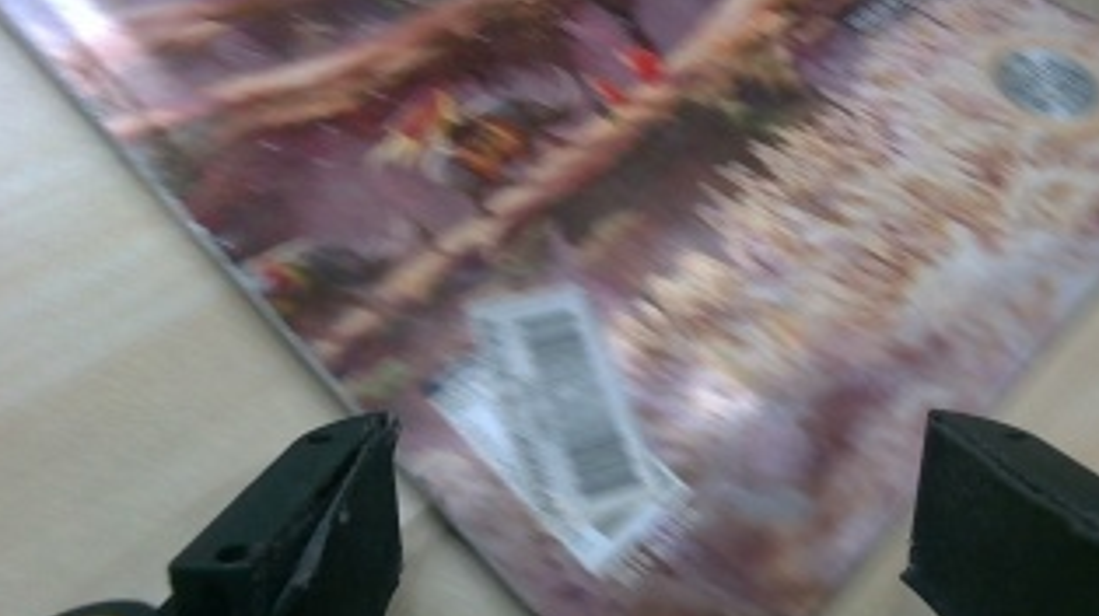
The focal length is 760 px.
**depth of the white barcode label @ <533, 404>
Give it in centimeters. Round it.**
12 centimeters

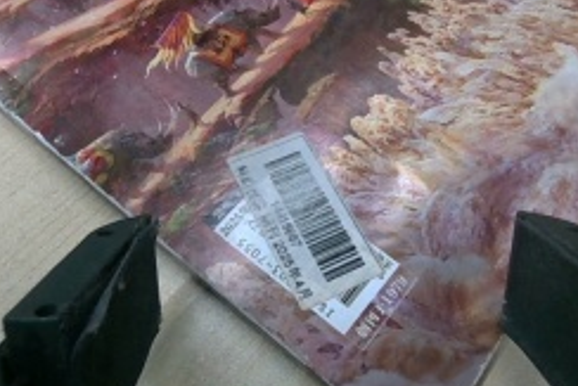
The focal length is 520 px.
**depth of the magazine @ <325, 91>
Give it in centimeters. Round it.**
13 centimeters

